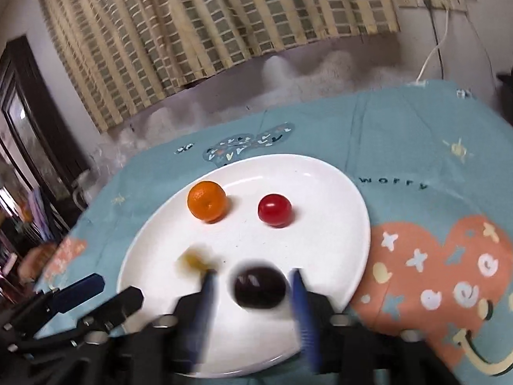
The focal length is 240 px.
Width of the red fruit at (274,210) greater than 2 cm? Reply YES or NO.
YES
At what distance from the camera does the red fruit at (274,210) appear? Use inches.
approximately 8.8 in
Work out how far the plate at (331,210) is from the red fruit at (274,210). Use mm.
approximately 54 mm
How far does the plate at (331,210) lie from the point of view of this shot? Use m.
approximately 0.215 m
